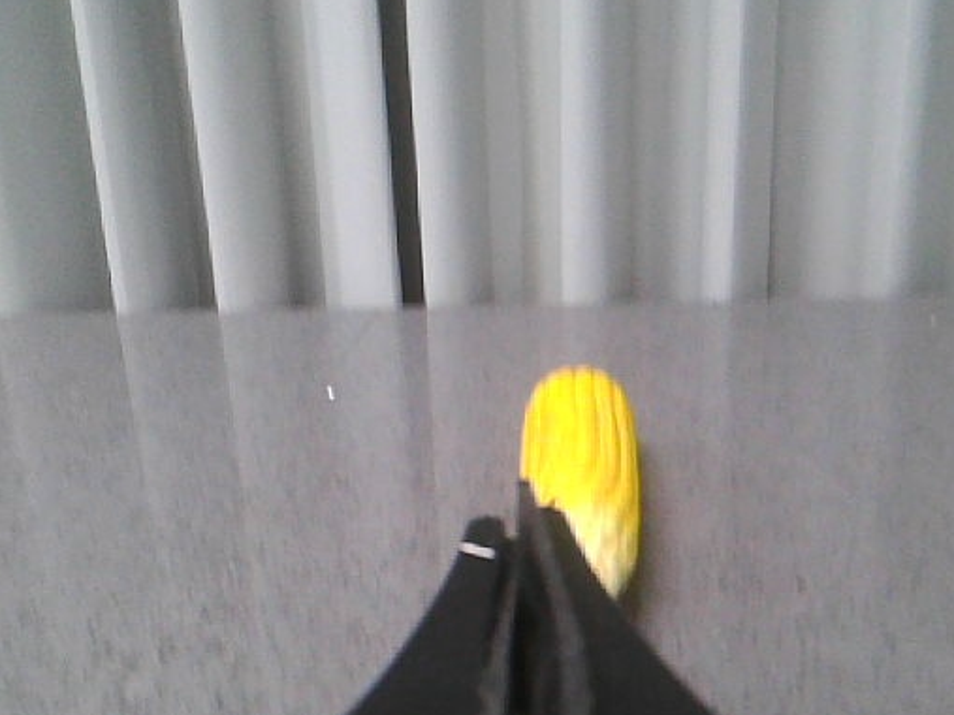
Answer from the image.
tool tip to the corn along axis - 21.6 centimetres
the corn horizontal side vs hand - right
